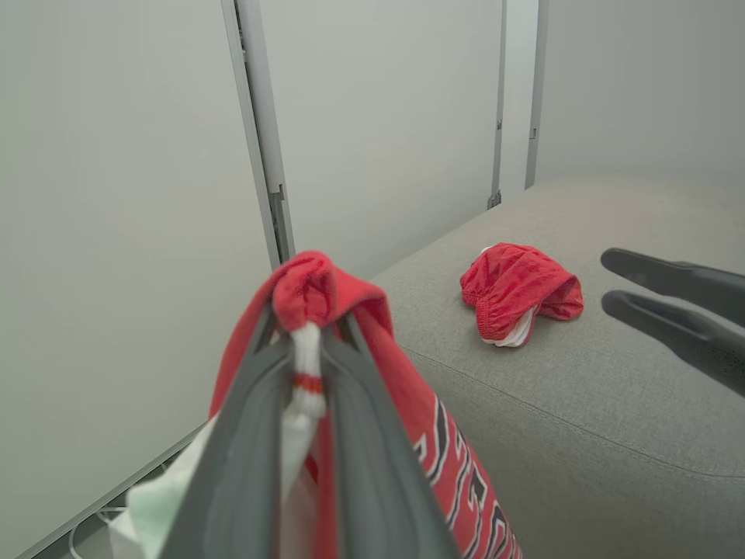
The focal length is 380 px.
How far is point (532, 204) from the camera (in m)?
0.880
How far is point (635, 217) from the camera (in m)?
0.737
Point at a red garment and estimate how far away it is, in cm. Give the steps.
Location: (514, 280)
Opposite edges: (464, 301), (568, 271)
Size in the image = √((568 − 464)² + (301 − 271)²) = 108 px
Physical size ≈ 13.1 cm
Depth = focal length × physical size ÷ size in the image = 380 × 13.1 ÷ 108 = 46.1 cm
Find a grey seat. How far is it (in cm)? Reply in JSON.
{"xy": [646, 468], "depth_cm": 32.5}
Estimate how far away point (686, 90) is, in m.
0.984
